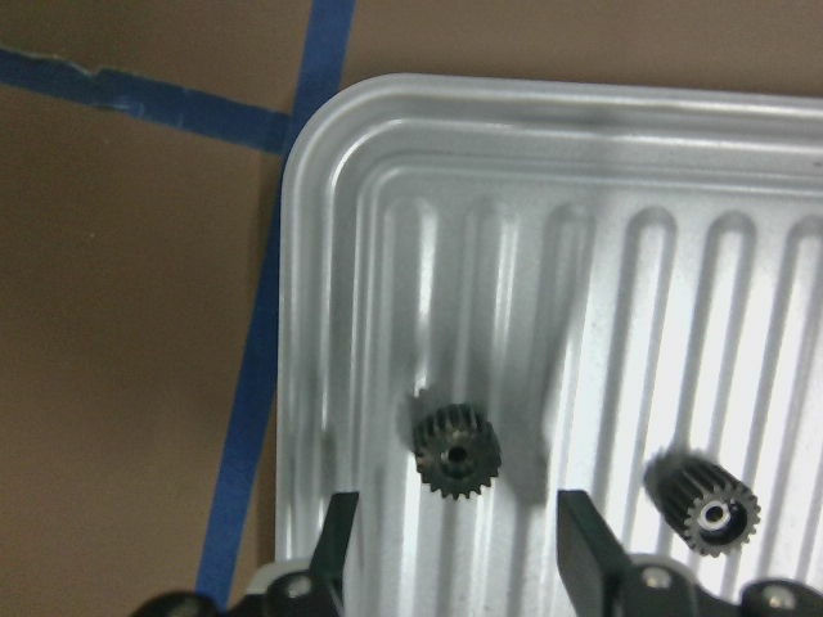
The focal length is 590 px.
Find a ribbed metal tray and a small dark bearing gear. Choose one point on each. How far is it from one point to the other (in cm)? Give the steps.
Ribbed metal tray: pixel (587, 262), depth ≈ 15.0 cm
Small dark bearing gear: pixel (455, 440), depth ≈ 14.7 cm
Gap in the image plane ≈ 5.5 cm
Depth gap = 15.0 - 14.7 = 0.3 cm
Straight-line distance = √(gap in the image plane² + depth gap²) = √(5.5² + 0.3²) = 5.5 cm
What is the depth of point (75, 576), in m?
0.17
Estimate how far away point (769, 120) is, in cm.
13.6
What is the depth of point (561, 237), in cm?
14.9
